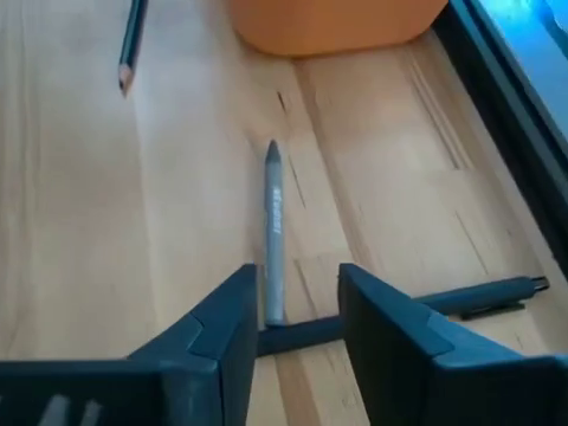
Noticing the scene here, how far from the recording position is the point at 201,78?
20.6 centimetres

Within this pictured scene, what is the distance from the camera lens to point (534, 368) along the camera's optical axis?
4.0 centimetres

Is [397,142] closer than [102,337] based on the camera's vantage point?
No

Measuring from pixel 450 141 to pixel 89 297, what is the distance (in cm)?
19.2

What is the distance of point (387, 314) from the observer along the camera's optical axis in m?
0.07

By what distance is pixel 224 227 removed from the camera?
173 mm

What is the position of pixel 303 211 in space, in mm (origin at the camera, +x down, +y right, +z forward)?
(-1, 9, 182)

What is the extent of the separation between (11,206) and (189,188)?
0.08 meters

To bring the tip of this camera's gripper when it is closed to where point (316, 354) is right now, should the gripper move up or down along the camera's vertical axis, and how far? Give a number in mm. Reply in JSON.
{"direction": "down", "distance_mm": 39}

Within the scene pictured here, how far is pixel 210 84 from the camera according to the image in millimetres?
205

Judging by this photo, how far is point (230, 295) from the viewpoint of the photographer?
0.270 ft

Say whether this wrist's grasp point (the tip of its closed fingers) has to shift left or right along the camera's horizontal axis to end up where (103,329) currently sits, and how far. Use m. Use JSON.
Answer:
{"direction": "left", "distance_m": 0.078}

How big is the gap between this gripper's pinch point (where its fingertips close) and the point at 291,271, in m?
0.06

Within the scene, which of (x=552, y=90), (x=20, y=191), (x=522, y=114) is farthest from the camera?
(x=552, y=90)

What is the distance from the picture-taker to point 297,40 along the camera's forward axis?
0.21 m

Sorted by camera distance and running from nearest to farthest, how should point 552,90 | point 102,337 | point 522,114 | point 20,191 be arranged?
1. point 102,337
2. point 20,191
3. point 522,114
4. point 552,90

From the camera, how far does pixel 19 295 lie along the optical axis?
0.496 feet

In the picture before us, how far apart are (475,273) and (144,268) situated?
0.15 metres

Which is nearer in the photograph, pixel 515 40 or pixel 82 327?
pixel 82 327

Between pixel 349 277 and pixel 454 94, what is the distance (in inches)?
6.77

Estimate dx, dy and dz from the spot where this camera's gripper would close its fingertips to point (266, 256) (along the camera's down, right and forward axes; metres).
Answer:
(0.000, -0.013, 0.060)

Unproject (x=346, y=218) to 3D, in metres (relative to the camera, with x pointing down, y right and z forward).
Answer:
(0.002, 0.029, 0.183)

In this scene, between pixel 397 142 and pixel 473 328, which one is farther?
pixel 397 142

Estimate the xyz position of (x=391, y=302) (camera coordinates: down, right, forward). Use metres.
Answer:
(0.019, 0.022, 0.081)

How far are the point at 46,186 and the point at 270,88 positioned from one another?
0.12 metres

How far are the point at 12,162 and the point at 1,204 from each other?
22 millimetres

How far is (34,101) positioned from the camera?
18.9cm
